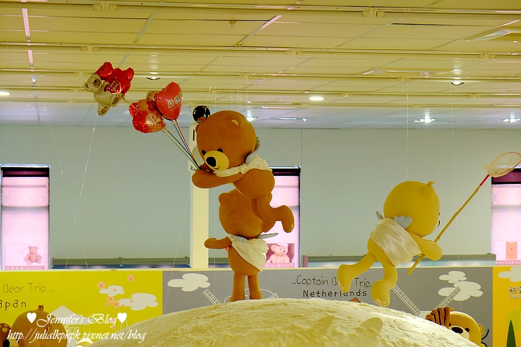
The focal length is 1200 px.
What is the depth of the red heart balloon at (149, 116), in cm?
695.0
